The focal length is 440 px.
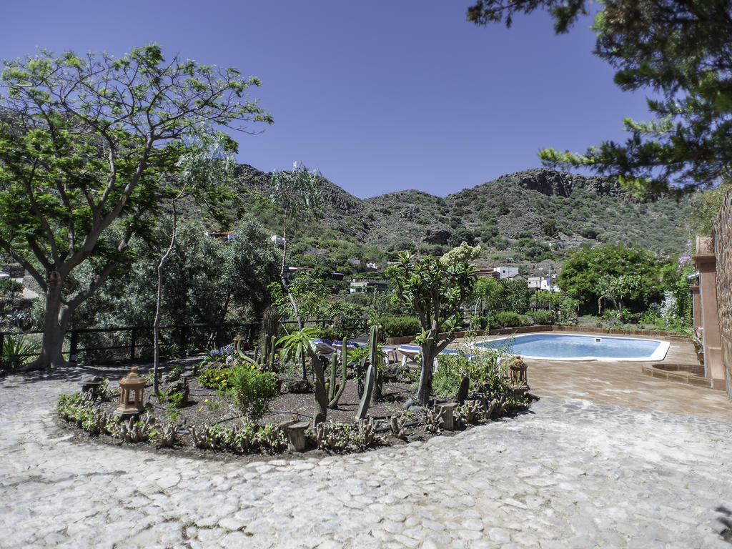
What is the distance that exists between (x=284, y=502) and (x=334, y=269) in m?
45.7

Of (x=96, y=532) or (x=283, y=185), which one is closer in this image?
(x=96, y=532)

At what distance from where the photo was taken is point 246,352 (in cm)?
1088

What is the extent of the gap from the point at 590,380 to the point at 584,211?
255 feet

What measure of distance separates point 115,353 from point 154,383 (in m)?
7.58

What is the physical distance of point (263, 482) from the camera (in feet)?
12.5

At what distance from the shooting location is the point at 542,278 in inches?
2046

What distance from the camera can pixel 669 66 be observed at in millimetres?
2582

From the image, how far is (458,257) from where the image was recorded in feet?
36.4

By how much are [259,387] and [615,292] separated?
959 inches

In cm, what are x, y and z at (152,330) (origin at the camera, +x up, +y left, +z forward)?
(-153, 583, 1190)

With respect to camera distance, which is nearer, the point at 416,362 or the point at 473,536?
the point at 473,536

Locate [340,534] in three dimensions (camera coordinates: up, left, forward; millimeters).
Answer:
(-1772, 173, 2971)

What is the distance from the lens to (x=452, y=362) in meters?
7.60

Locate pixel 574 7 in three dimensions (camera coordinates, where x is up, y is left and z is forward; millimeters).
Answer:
(1651, -1289, 2693)

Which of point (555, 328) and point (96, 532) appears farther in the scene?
point (555, 328)

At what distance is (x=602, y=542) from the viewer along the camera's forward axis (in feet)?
9.64

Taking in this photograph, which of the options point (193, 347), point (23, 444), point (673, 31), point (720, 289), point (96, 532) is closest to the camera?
point (673, 31)

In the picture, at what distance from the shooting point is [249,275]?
14.7 metres

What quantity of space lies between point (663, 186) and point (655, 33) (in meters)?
0.87

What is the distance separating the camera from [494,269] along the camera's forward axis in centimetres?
5303

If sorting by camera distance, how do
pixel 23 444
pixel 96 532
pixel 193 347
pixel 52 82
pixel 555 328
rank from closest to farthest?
pixel 96 532, pixel 23 444, pixel 52 82, pixel 193 347, pixel 555 328

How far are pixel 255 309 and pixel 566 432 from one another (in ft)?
37.9
